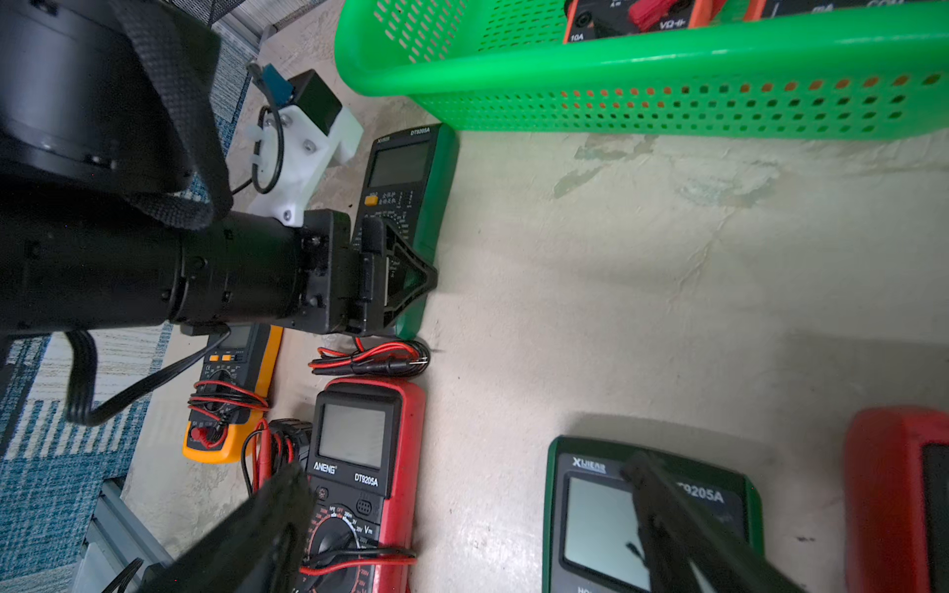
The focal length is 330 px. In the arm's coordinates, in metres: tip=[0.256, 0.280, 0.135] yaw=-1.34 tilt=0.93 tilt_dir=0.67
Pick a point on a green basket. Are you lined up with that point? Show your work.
Green basket: at (617, 56)
Where the gripper would land if it went straight down: (559, 458)
Offset right in the picture ≈ 0.056 m
Offset up in the picture ≈ 0.142 m
Picture right, in the arm's axes = (cos(yaw), sin(yaw)) = (cos(-1.34), sin(-1.34)) = (0.229, -0.973)
Picture up, in the arm's axes = (-sin(yaw), cos(yaw)) = (0.973, 0.229)
Move = offset right × picture right + offset up × picture up = 0.056 × (0.229, -0.973) + 0.142 × (0.973, 0.229) = (0.151, -0.022) m
Target = tip + move = (0.256, 0.280) + (0.151, -0.022) = (0.407, 0.258) m
Distance to move = √(0.151² + (-0.022)²) = 0.153 m
Lined up (within 0.02 m)? 0.153 ≥ 0.02, so no
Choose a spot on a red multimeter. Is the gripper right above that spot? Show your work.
Red multimeter: at (370, 461)
Where the gripper would land if it went straight down: (559, 458)
Offset right in the picture ≈ -0.126 m
Offset up in the picture ≈ -0.007 m
Picture right, in the arm's axes = (cos(yaw), sin(yaw)) = (cos(-1.34), sin(-1.34)) = (0.229, -0.973)
Picture up, in the arm's axes = (-sin(yaw), cos(yaw)) = (0.973, 0.229)
Move = offset right × picture right + offset up × picture up = -0.126 × (0.229, -0.973) + (-0.007) × (0.973, 0.229) = (-0.036, 0.121) m
Target = tip + move = (0.256, 0.280) + (-0.036, 0.121) = (0.220, 0.401) m
Distance to move = √((-0.036)² + 0.121²) = 0.126 m
Lined up (within 0.02 m)? 0.126 ≥ 0.02, so no
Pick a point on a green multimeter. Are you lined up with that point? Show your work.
Green multimeter: at (411, 170)
Where the gripper would land if it went straight down: (559, 458)
Offset right in the picture ≈ -0.105 m
Offset up in the picture ≈ 0.202 m
Picture right, in the arm's axes = (cos(yaw), sin(yaw)) = (cos(-1.34), sin(-1.34)) = (0.229, -0.973)
Picture up, in the arm's axes = (-sin(yaw), cos(yaw)) = (0.973, 0.229)
Move = offset right × picture right + offset up × picture up = -0.105 × (0.229, -0.973) + 0.202 × (0.973, 0.229) = (0.173, 0.148) m
Target = tip + move = (0.256, 0.280) + (0.173, 0.148) = (0.429, 0.428) m
Distance to move = √(0.173² + 0.148²) = 0.228 m
Lined up (within 0.02 m)? 0.228 ≥ 0.02, so no
